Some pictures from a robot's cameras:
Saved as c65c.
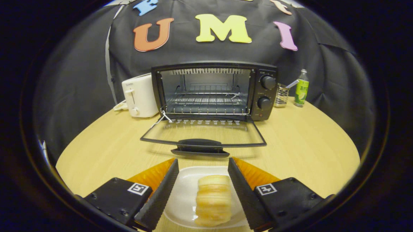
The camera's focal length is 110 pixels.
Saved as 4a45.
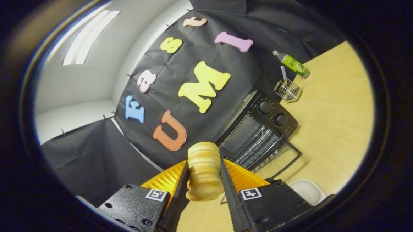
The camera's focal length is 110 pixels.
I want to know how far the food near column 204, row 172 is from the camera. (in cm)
~11.2 cm.
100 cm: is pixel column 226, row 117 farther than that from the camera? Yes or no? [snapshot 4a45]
No.
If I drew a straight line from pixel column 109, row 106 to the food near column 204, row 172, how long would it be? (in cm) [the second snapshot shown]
~153.7 cm.
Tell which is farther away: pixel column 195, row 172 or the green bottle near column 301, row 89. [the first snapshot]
The green bottle near column 301, row 89.
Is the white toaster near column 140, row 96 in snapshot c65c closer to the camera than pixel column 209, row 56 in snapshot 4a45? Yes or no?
Yes.
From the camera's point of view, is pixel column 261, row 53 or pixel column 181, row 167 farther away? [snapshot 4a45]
Pixel column 261, row 53.
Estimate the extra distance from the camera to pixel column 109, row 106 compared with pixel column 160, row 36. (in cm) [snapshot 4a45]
~20.1 cm.
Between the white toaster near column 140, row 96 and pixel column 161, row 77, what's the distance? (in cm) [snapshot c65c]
~13.2 cm.
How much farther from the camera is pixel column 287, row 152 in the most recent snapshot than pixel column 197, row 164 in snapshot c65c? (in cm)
5.5 cm.
